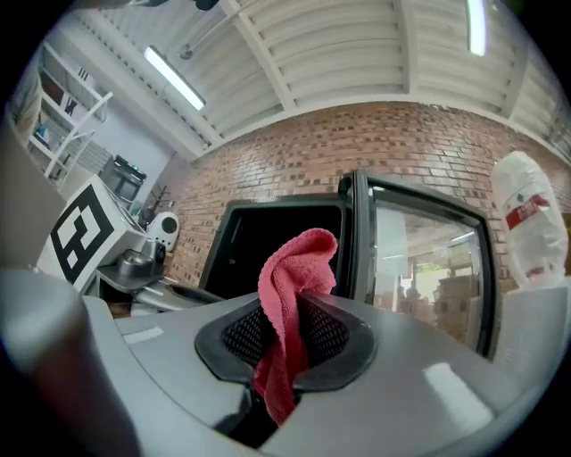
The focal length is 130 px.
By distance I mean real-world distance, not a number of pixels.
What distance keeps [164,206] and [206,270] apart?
281.8 centimetres

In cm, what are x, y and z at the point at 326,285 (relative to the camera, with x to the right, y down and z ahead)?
(3.4, 5.2, 10.8)

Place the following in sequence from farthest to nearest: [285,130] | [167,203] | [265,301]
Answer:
[167,203] → [285,130] → [265,301]

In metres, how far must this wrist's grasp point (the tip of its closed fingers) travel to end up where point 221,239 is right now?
0.318

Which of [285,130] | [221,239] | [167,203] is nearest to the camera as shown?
[221,239]

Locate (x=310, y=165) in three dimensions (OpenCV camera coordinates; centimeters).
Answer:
(15.6, -40.5, 86.3)

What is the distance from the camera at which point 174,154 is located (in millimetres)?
2949

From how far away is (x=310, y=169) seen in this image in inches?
33.35

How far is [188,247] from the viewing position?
110.4 cm

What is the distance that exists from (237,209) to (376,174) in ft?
1.194

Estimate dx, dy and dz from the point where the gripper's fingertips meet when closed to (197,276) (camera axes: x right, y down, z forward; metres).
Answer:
(-0.688, 0.344, 0.793)

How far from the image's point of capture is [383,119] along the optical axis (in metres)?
0.770

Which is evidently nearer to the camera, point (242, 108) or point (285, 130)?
point (285, 130)

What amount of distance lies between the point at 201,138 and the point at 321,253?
3.372 m

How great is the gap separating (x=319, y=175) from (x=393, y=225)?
2.225ft

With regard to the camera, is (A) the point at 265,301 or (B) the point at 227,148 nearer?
(A) the point at 265,301

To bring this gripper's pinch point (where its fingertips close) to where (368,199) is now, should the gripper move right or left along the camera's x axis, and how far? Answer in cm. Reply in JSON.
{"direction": "right", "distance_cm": 12.4}

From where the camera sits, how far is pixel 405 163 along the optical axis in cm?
58.3

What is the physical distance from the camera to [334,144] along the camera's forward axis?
85.9 cm

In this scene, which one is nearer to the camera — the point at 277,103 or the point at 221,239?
the point at 221,239

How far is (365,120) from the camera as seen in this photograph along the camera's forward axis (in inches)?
32.93

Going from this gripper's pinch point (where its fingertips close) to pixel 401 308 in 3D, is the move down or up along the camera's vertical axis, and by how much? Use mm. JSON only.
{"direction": "down", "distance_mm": 70}

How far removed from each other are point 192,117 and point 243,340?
3.086 m

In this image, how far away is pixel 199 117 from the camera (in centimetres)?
178.4

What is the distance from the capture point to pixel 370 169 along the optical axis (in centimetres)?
66.7

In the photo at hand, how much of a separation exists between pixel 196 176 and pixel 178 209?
0.580m

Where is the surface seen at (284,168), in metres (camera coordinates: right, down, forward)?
(-0.021, -0.426, 0.961)
